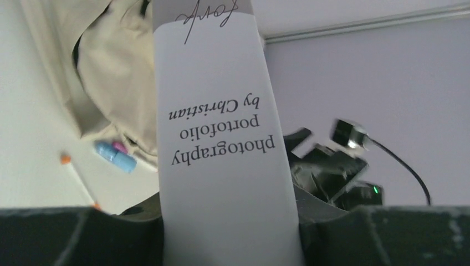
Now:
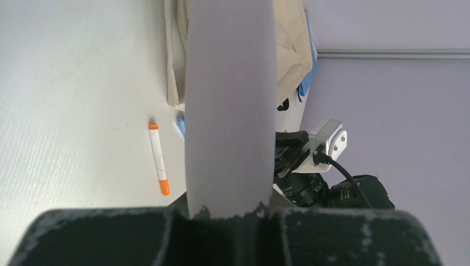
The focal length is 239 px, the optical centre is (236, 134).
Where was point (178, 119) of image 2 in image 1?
[97, 147]
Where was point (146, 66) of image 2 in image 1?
[41, 107]
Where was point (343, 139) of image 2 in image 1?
moved
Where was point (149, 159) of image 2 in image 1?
[71, 190]
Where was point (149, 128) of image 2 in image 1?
[62, 163]
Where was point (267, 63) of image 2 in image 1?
moved
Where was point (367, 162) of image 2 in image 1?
[324, 139]
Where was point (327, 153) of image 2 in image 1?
moved
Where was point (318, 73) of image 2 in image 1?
[269, 59]
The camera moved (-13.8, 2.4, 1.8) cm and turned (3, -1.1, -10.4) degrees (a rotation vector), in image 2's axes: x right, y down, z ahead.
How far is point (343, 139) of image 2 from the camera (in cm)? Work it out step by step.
Match in image 1: it moved, so can't triangulate
Estimated depth ≈ 29.1 cm
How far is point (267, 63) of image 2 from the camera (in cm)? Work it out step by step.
Match in image 1: it moved, so can't triangulate
Estimated depth ≈ 6.6 cm
